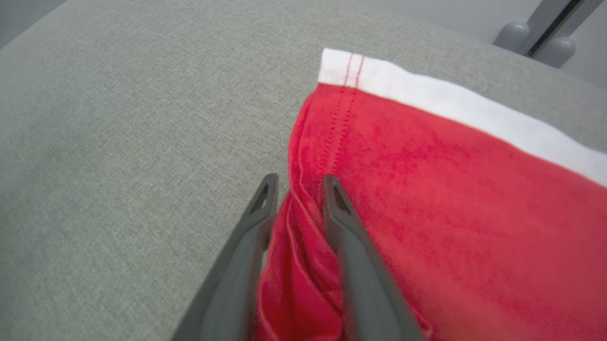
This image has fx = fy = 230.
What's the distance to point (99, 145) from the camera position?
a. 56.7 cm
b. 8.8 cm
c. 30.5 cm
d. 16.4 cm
d

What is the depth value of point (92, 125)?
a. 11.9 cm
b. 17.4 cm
b

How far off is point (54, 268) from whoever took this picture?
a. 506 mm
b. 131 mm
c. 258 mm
b

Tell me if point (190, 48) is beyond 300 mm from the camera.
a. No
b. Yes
a

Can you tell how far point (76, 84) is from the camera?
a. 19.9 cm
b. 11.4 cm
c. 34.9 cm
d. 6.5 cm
a

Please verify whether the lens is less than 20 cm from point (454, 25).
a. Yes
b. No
b

